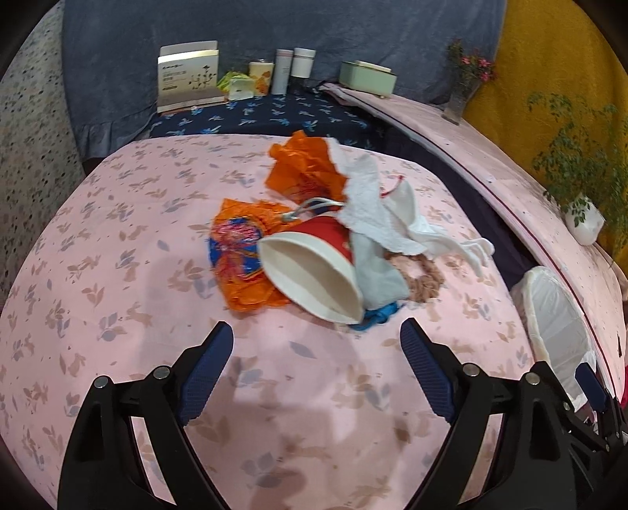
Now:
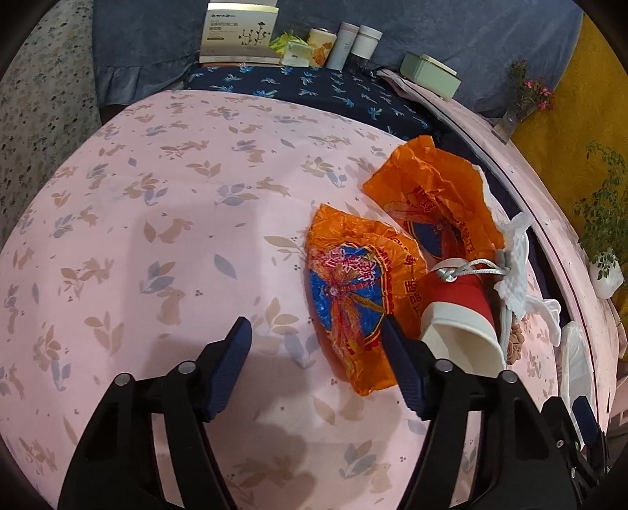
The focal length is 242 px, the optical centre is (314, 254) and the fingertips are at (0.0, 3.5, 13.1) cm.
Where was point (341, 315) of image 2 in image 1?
[228, 262]
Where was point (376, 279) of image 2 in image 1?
[256, 237]
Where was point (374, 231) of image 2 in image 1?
[261, 207]
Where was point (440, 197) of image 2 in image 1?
[313, 172]
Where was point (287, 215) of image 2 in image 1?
[204, 211]
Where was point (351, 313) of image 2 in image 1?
[236, 260]
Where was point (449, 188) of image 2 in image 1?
[318, 163]
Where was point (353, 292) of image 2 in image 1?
[241, 248]
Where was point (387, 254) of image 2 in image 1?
[263, 219]
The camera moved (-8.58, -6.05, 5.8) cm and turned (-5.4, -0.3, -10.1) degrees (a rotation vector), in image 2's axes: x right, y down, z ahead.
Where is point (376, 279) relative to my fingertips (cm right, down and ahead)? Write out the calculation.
Match in image 1: (256, 237)
Lens distortion: small
Corrected for the turn = (256, 237) rotated by (5.4, 0.3, 10.1) degrees = (263, 204)
Disparity in x = 263 - 376 = -113 px
Pixels from centre = 263 - 314 = -51 px
Depth = (focal length × move right - pixels from centre × move ahead) / disparity = (242 × (-8.58) - (-51) × 5.8) / (-113) = (-2076.36 - (-295.8)) / (-113) = -1780.56 / (-113) = 15.8 cm
Right of the camera = (x - centre x) × depth / focal length = (376 - 314) × 15.8 / 242 = 4.0 cm
Down from the camera = (y - centre y) × depth / focal length = (279 - 254) × 15.8 / 242 = 1.6 cm
Offset = (right, down, depth) - fingertips = (4.0, 1.6, 15.8) - (0.0, 3.5, 13.1) = (4.0, -1.9, 2.7) cm
Between the fingers? no
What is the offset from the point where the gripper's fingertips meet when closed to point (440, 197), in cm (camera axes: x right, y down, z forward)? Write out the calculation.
Match in image 1: (313, 172)
Lens distortion: too large to triangulate
Estimated depth ≈ 17.4 cm
Right of the camera ≈ 10.2 cm
Down from the camera ≈ -4.7 cm
Offset = (right, down, depth) - fingertips = (10.2, -4.7, 17.4) - (0.0, 3.5, 13.1) = (10.2, -8.2, 4.3) cm
Between the fingers? no
